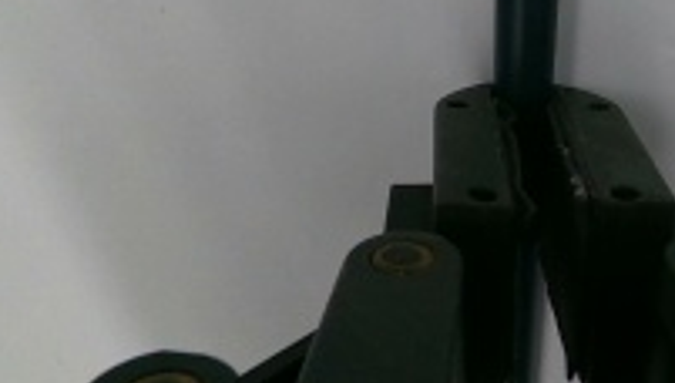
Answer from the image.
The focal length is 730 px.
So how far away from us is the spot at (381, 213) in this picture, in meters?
0.113m from the camera.

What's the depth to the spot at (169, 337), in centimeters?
Estimated at 13.7cm.

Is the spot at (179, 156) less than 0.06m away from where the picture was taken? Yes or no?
no

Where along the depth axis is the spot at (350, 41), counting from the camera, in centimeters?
Estimated at 10.3cm.

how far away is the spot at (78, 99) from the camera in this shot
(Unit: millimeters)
Roughly 121mm from the viewpoint.

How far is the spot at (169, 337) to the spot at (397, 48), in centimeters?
Around 6.9cm, point to point.

